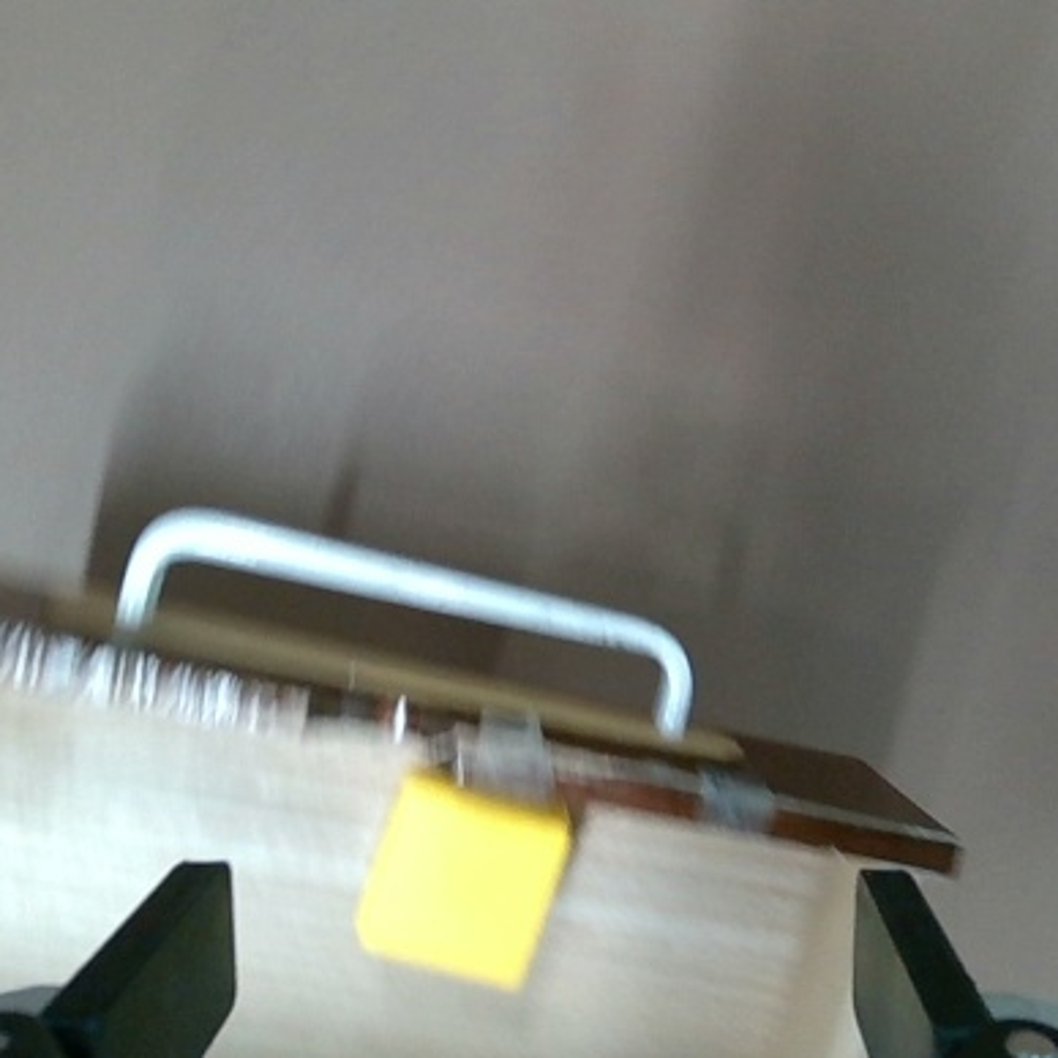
(1) Quick one: in the image, is the yellow block located at x=470, y=863 right of the handle or left of it?
Solution: Right.
(2) To be placed on the yellow block located at x=470, y=863, does the handle have to go down or up in the frame?
Solution: Down.
(3) Is the width of the yellow block located at x=470, y=863 under 2cm? Yes or no?
Solution: No.
